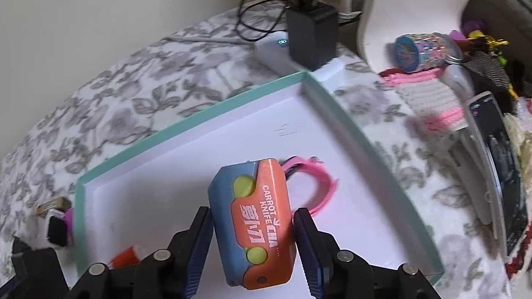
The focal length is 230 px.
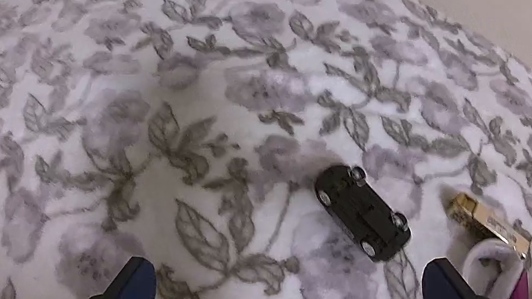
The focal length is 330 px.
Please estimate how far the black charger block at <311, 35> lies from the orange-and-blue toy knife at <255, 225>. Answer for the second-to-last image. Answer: 175 millimetres
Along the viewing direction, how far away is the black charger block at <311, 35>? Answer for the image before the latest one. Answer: 187 millimetres
